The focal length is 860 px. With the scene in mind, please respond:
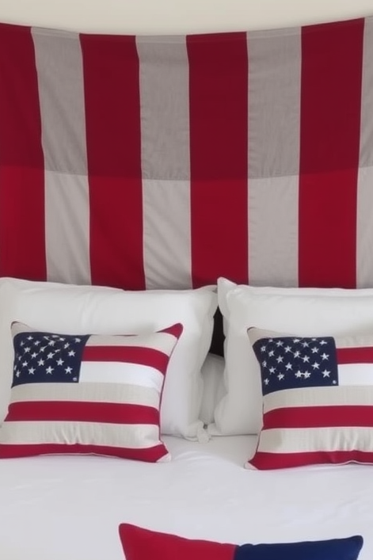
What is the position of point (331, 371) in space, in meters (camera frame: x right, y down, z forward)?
(0.34, 0.21, 2.03)

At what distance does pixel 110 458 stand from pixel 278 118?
102 cm

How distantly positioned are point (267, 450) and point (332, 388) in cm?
21

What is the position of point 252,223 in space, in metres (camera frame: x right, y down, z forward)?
(0.18, -0.16, 2.41)

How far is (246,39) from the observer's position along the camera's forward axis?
2.35m

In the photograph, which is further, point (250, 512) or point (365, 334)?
point (365, 334)

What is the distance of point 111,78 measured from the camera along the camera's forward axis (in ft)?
7.96

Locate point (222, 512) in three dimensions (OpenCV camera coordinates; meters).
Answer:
(0.08, 0.48, 1.78)

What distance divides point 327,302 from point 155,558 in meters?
1.07

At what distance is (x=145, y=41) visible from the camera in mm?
2392

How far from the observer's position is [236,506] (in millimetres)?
1808

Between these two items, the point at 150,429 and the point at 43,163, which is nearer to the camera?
the point at 150,429

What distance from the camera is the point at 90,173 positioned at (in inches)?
97.5

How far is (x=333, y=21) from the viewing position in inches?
91.6

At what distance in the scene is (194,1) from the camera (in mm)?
2393

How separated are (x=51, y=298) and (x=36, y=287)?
122 mm

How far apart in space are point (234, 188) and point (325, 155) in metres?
0.27

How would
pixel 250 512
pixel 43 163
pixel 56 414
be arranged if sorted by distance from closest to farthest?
pixel 250 512 → pixel 56 414 → pixel 43 163

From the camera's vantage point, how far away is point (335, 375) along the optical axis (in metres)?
2.03

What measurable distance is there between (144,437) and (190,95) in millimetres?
957

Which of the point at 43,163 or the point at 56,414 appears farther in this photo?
the point at 43,163

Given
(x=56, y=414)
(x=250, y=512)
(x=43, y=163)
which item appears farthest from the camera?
(x=43, y=163)

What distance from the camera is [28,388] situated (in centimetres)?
213
